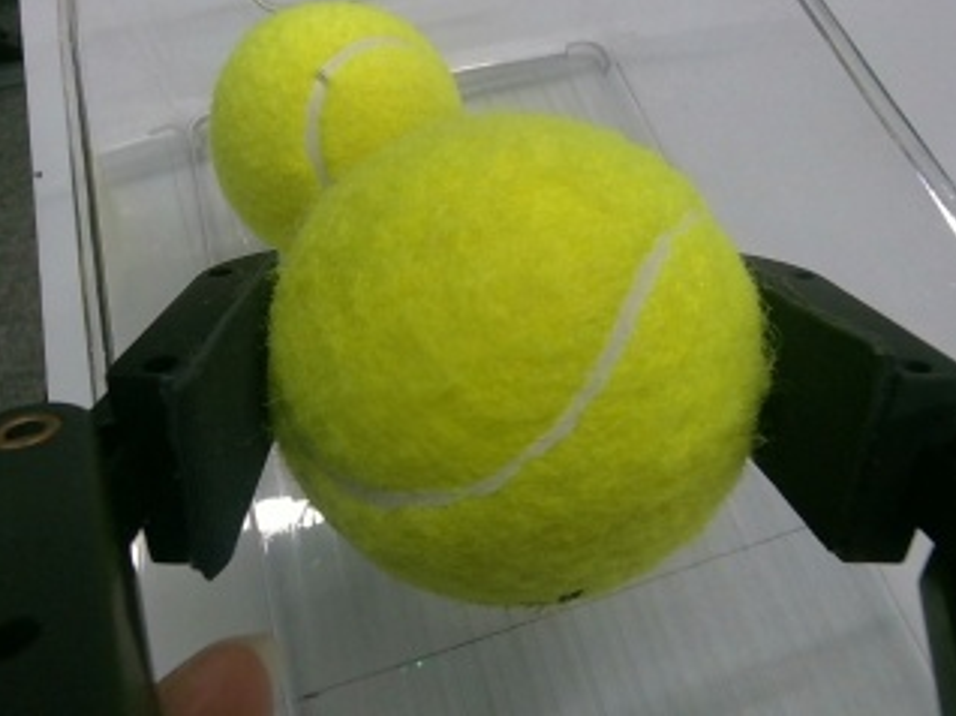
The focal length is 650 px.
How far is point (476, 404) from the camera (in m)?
0.076
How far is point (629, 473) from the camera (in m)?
0.078
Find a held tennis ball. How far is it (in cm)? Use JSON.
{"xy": [521, 356], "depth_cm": 7.5}
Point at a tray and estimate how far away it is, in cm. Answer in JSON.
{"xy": [662, 657], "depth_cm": 15.7}
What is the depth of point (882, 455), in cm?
7.8
